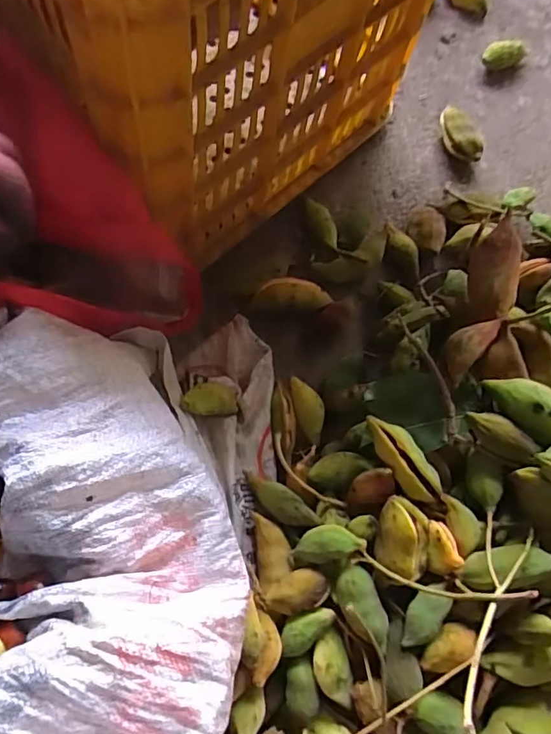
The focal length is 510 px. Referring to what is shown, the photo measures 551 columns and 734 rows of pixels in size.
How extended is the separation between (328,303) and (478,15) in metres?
0.490

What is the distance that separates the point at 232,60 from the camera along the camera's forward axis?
1.191 ft

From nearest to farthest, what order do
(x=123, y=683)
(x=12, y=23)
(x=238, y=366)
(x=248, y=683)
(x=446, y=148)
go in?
(x=123, y=683)
(x=12, y=23)
(x=248, y=683)
(x=238, y=366)
(x=446, y=148)

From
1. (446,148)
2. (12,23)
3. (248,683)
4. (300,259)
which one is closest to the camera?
(12,23)

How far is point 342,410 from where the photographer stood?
48.1 cm

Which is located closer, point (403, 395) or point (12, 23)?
point (12, 23)

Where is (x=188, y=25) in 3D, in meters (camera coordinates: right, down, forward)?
(-0.050, -0.191, 0.305)

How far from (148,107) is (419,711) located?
454 millimetres

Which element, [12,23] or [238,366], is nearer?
[12,23]

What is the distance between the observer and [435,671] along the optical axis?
1.208 ft

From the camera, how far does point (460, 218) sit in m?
0.607

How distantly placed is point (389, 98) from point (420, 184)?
10.1 cm

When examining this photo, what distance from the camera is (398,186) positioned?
0.640 metres

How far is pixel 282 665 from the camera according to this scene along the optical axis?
40.8 cm

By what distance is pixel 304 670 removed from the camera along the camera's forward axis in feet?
1.273

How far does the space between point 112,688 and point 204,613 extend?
0.231 ft

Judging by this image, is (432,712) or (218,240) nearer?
(432,712)

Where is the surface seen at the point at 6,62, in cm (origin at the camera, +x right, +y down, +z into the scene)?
(-18.3, -20.5, 35.3)

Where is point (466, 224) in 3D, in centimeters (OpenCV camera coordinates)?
(20.7, -15.3, 59.8)

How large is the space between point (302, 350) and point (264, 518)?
188 mm

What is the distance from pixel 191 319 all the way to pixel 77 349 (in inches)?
6.18

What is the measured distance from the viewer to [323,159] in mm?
635

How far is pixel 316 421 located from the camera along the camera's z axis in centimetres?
48.5
